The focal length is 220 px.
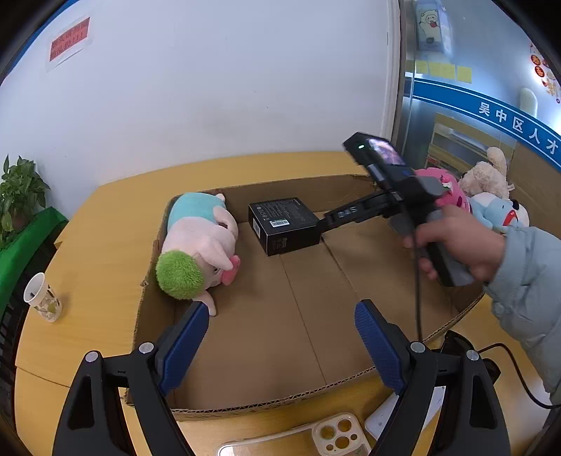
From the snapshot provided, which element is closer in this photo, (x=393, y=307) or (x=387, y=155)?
(x=387, y=155)

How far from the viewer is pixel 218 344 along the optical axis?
226 millimetres

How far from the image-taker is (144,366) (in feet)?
0.193

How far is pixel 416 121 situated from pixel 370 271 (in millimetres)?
917

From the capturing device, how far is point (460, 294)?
24.9cm

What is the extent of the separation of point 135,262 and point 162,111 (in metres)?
0.586

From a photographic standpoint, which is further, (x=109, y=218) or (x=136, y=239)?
(x=109, y=218)

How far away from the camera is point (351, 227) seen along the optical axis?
0.410 m

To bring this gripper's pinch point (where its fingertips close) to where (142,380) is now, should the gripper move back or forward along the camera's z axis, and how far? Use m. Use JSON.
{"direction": "back", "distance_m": 0.079}

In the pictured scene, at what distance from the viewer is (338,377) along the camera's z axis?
200 millimetres

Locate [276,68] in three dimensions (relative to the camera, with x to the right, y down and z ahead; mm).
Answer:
(-16, -633, 591)

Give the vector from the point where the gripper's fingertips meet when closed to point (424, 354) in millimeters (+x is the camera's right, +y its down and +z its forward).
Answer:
(58, 10, -67)

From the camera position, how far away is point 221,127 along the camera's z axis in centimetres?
69.2

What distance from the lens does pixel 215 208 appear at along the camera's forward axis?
0.941ft

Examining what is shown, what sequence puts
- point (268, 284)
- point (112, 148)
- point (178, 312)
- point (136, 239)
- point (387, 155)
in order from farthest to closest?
point (112, 148) → point (136, 239) → point (268, 284) → point (178, 312) → point (387, 155)

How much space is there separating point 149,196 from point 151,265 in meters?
0.424

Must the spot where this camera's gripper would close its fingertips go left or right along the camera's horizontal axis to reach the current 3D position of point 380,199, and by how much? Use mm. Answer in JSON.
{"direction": "right", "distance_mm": 104}

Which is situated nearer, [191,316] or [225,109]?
[191,316]

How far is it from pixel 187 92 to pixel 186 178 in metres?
0.330

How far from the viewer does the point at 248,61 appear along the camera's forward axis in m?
0.552

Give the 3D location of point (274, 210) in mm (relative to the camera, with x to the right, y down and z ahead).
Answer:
(-11, -56, 368)

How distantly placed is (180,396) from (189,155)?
782 mm

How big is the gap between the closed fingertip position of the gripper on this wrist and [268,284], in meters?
0.172

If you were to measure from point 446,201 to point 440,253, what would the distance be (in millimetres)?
326

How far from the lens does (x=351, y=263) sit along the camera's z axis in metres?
0.334

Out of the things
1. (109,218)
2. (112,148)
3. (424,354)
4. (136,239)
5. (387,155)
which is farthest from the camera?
(112,148)

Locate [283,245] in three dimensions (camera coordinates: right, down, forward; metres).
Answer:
(0.005, 0.004, 0.339)
